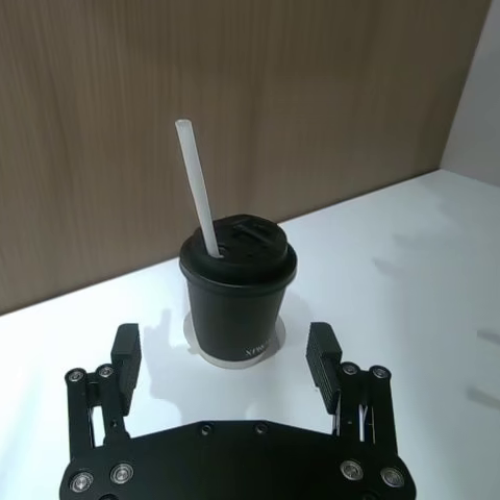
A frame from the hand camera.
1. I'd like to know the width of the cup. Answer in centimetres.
8.1
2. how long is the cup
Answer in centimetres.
12.2
